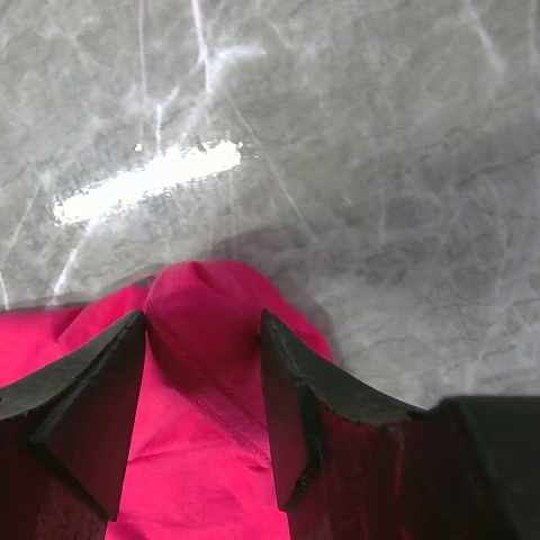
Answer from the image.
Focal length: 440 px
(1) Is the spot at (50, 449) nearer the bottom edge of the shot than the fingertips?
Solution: Yes.
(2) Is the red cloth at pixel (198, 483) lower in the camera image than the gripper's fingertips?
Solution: Yes.
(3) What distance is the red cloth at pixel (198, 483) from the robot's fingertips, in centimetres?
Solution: Around 10.3cm.
